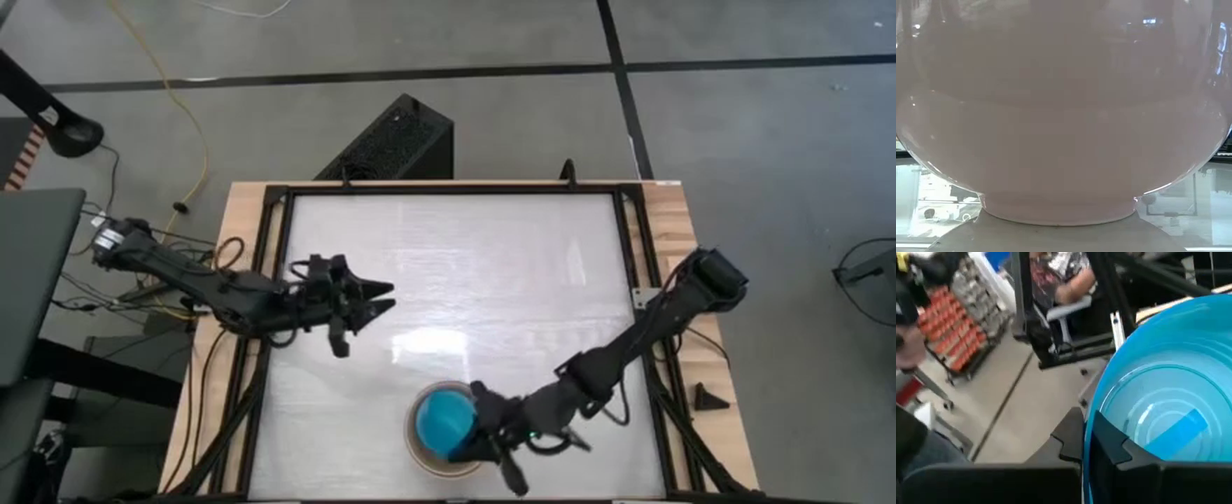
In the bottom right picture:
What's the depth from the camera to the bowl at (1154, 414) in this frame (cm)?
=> 13.4 cm
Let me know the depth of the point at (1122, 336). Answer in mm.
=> 479 mm
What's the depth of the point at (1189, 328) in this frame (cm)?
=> 12.6 cm
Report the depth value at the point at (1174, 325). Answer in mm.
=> 122 mm
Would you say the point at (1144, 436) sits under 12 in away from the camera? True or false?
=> true
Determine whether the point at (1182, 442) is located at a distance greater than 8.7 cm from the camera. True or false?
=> true
